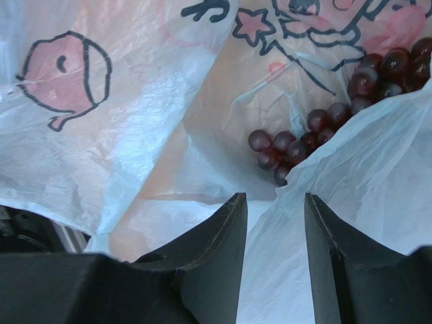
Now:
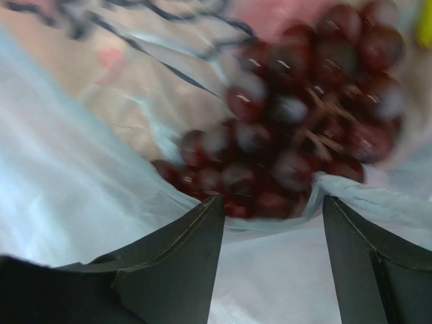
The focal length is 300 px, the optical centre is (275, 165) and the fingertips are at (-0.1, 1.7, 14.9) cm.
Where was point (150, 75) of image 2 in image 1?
[297, 79]
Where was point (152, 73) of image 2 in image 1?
[299, 78]
